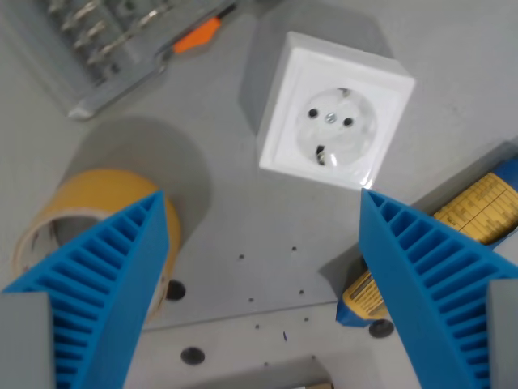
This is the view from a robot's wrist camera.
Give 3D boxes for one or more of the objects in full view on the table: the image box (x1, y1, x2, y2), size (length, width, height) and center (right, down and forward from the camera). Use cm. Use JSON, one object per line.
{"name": "white power socket", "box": [258, 32, 414, 190], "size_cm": [6.2, 6.2, 5.1], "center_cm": [3.6, -4.6, 26.0]}

